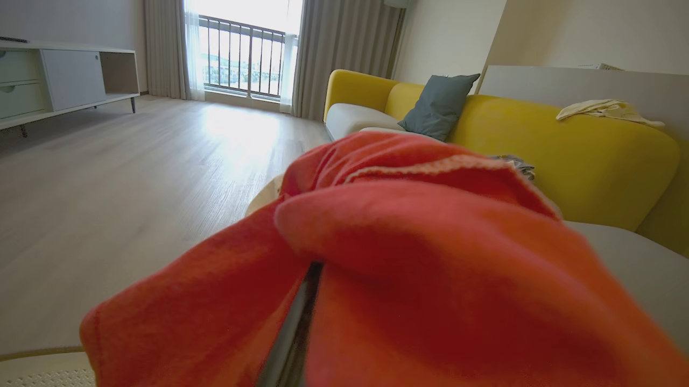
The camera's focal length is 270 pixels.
<question>Given 1.9 m, is pixel 138,40 nearer the camera than that?
(A) No
(B) Yes</question>
<answer>A</answer>
<question>Depth-wise, pixel 264,140 or pixel 188,138: which comes first?
(A) pixel 188,138
(B) pixel 264,140</question>
<answer>A</answer>
<question>How far off is pixel 557,175 from whoever took this picture?
(A) 2.68 m
(B) 0.95 m
(C) 0.56 m
(D) 1.59 m</question>
<answer>B</answer>
<question>Work out how far pixel 112,76 is from the camera's viewpoint.
(A) 1.86 m
(B) 0.88 m</question>
<answer>A</answer>
<question>Compute the depth of pixel 533,134 in camera coordinates.
(A) 0.57 m
(B) 1.07 m</question>
<answer>B</answer>
<question>Compute the depth of pixel 454,65 in camera coordinates.
(A) 2.22 m
(B) 0.83 m
(C) 1.35 m
(D) 3.64 m</question>
<answer>A</answer>
